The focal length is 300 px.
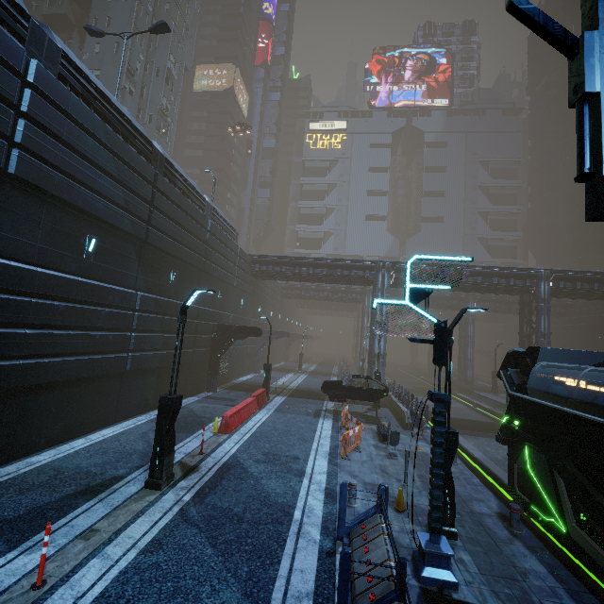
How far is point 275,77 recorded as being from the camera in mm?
71562

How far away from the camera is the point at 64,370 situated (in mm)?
10453

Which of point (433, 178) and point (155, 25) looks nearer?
point (155, 25)

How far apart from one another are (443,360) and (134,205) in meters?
13.6

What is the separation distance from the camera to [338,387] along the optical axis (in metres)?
17.8

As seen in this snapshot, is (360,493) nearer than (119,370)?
Yes

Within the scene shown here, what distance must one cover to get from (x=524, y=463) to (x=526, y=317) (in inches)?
932

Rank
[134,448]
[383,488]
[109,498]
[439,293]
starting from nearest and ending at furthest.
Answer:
[383,488] → [109,498] → [134,448] → [439,293]

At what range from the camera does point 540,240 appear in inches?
2594

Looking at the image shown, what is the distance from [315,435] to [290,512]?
646 centimetres

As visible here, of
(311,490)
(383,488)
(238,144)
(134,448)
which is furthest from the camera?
(238,144)

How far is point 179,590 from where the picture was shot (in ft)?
17.1

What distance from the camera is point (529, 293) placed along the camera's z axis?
27656 mm

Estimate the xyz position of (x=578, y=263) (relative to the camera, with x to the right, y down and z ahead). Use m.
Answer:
(54.10, -7.49, 59.19)

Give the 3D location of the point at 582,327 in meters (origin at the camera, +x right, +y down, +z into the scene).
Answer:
(35.18, 3.25, 37.84)

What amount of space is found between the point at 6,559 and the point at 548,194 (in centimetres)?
8878

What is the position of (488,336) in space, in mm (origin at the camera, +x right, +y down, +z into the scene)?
(38536, 7122, 62438)

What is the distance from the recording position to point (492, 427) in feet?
74.9

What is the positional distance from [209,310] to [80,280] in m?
10.9

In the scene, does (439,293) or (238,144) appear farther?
(238,144)

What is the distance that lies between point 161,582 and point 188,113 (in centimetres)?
7168

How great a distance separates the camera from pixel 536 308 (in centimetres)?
2627

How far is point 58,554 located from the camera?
18.9 ft
